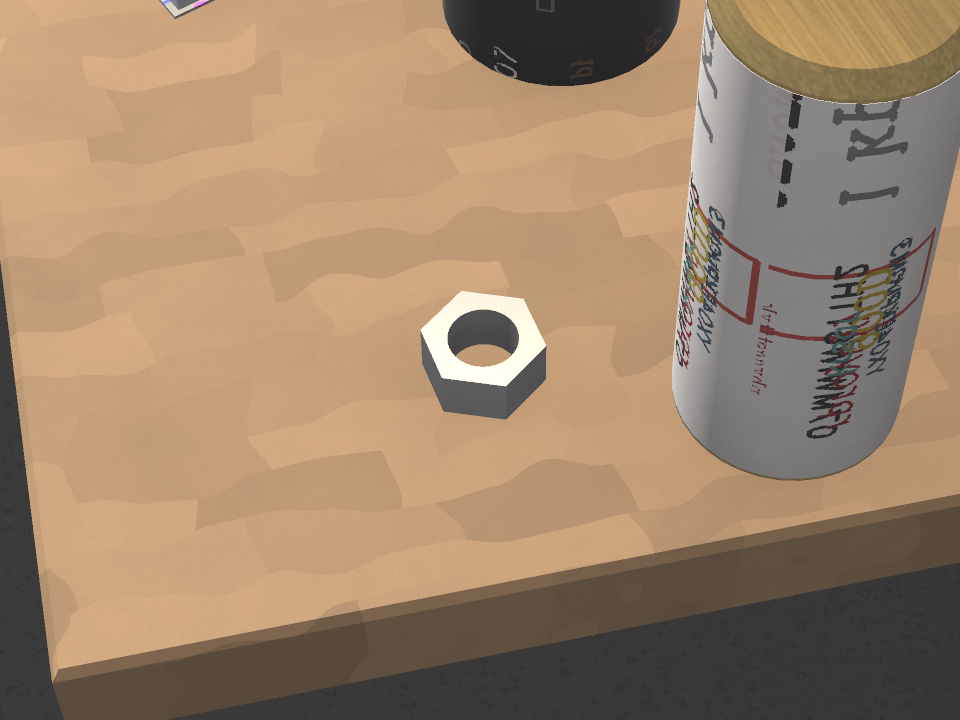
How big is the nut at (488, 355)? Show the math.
True span ~ 2.9 cm
Opposite edges: (421, 347), (545, 363)
Span in the image = sqrt((545 - 421)**2 + (363 - 347)**2) = 125 px
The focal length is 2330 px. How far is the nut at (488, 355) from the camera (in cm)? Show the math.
Distance from the camera = focal length * true span / span in the image = 2330 * 2.9 / 125 = 54.1 cm
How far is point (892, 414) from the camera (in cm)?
52.6
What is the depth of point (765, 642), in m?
1.329
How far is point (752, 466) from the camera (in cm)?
52.5
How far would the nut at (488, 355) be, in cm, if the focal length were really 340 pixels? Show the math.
Distance from the camera = focal length * true span / span in the image = 340 * 2.9 / 125 = 7.9 cm
